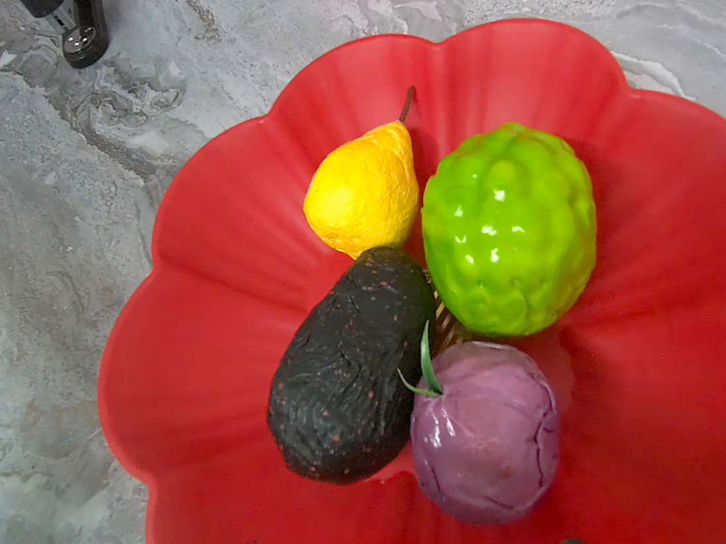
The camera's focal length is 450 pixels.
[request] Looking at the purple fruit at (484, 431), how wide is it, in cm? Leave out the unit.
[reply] 4.7
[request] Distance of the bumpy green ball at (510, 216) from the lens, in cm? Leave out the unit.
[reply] 14.4
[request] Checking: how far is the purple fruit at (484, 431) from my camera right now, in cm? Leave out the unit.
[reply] 13.7
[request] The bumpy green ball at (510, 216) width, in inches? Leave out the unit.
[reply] 2.3
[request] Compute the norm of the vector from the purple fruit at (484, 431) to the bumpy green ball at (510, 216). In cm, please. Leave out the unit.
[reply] 6.4
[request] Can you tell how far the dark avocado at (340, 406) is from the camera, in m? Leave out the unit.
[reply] 0.151
